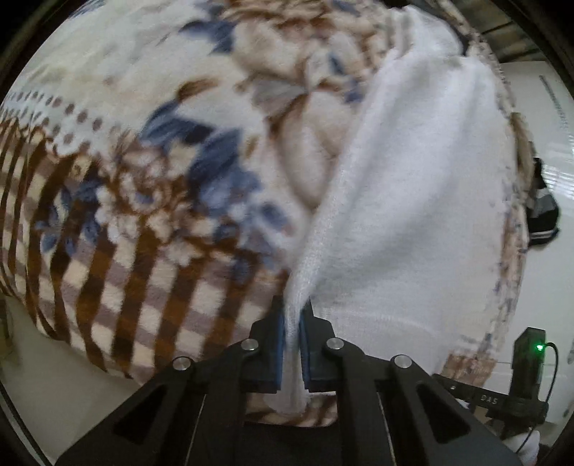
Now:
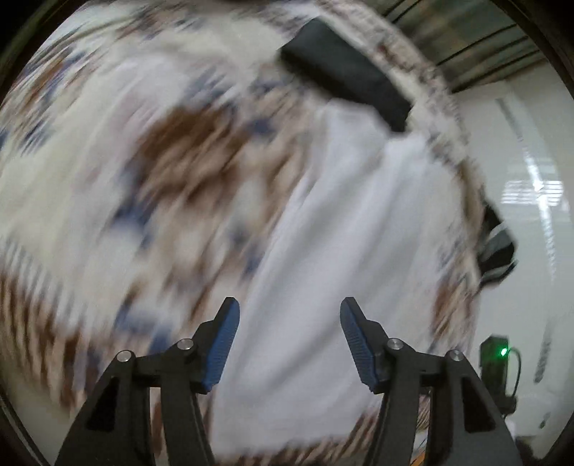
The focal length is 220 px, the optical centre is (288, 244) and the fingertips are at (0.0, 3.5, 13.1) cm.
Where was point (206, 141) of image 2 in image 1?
[295, 1]
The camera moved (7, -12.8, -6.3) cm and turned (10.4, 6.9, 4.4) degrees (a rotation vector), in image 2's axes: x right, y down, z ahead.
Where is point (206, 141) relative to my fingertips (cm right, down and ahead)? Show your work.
Match in image 1: (295, 1)
Lens distortion: too large to triangulate
Estimated depth ≈ 23.9 cm
Right of the camera ≈ -10.2 cm
Down from the camera ≈ -12.9 cm
From the fingertips = (right, down, depth) − fingertips = (-10.2, -12.9, 23.9) − (0.0, 3.5, 13.1) = (-10.2, -16.4, 10.8) cm
Between the fingers? no
